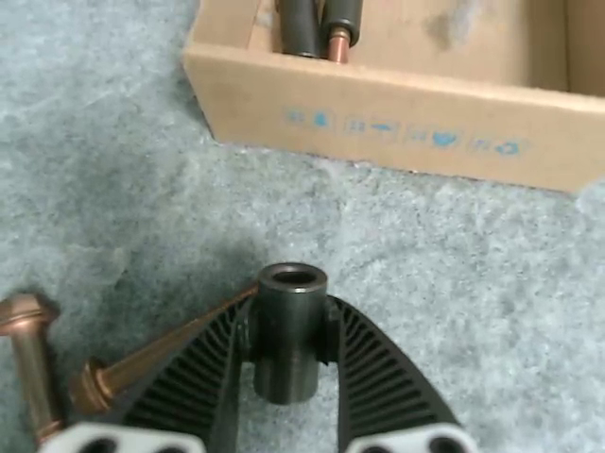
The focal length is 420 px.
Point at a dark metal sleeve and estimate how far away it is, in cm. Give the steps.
Pixel: (290, 299)
Endpoints: (284, 403), (291, 263)
Apparent span = √((291 - 284)² + (403 - 263)²) = 140 px
Physical span ≈ 3.9 cm
Distance = focal length × physical span / apparent span = 420 × 3.9 / 140 = 11.7 cm
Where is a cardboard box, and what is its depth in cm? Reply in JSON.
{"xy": [496, 108], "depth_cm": 13.2}
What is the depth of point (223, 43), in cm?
16.9
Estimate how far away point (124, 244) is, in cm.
16.5
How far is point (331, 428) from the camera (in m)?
0.141
